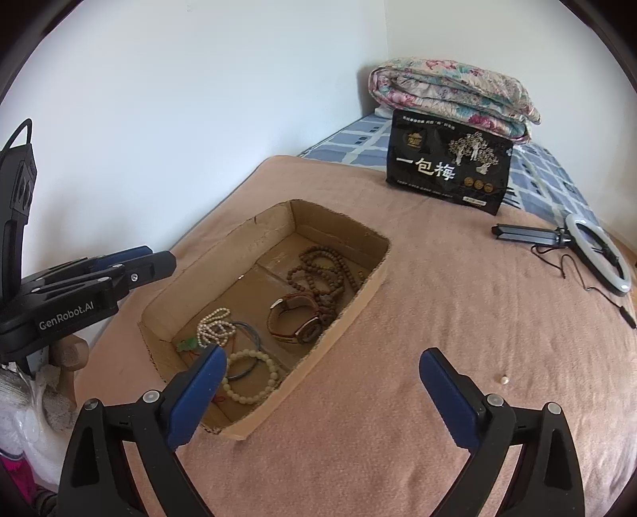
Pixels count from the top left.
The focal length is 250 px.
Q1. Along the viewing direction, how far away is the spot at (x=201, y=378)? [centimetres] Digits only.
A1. 8.2

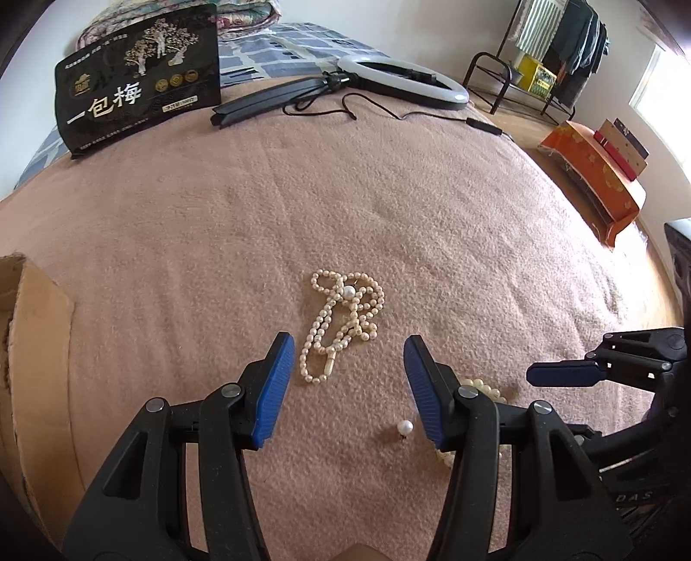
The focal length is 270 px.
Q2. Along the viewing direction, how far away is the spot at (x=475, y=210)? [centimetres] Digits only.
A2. 22.5

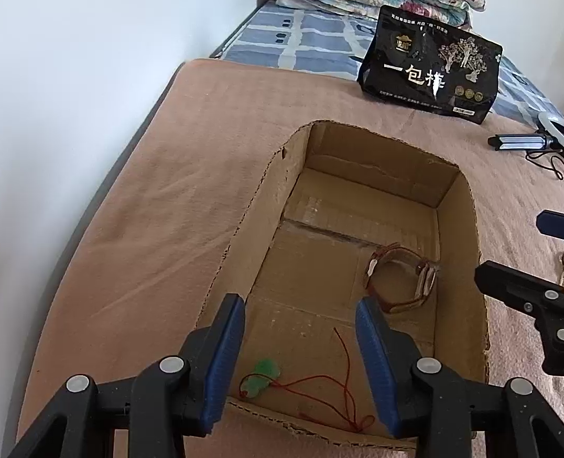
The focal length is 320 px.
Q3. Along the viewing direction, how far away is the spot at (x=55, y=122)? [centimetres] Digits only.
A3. 22.5

